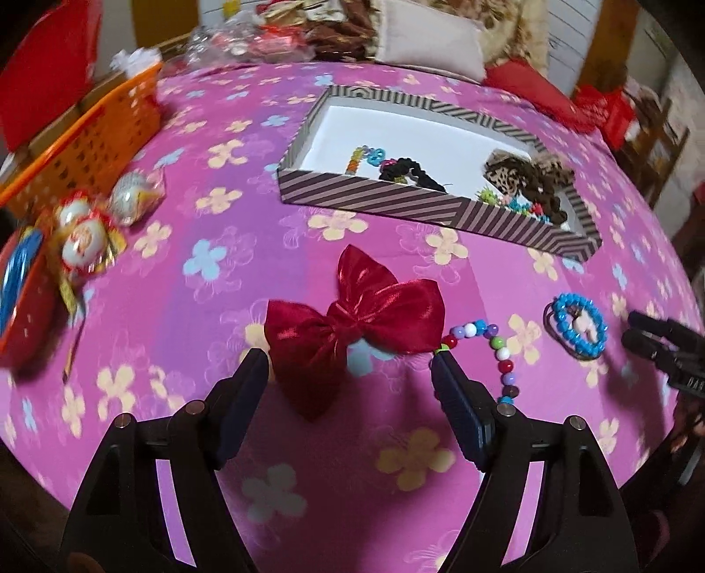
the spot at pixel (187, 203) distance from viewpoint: 9 inches
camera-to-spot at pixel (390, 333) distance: 6 inches
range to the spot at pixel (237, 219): 8 inches
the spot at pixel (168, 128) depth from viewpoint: 12 inches
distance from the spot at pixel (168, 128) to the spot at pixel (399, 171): 15 inches
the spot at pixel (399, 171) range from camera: 9 inches
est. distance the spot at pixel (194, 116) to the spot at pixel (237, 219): 12 inches
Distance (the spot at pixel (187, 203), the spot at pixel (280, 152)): 4 inches
